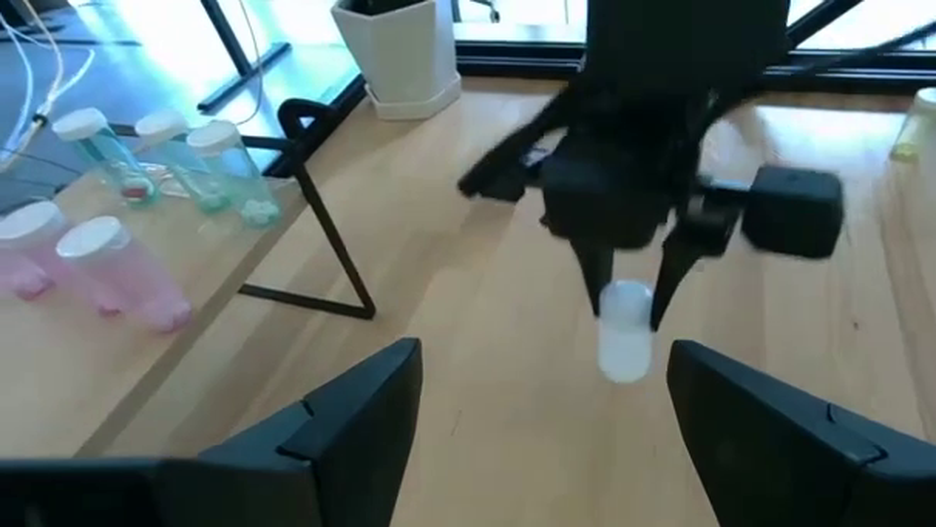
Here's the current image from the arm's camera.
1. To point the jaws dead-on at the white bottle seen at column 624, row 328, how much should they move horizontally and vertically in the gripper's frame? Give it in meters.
In the gripper's own frame, pointing the fingers straight at the white bottle seen at column 624, row 328 calls for a shift of 0.067 m to the right and 0.076 m down.
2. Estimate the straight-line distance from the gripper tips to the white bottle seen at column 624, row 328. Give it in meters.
Around 0.210 m to the white bottle seen at column 624, row 328.
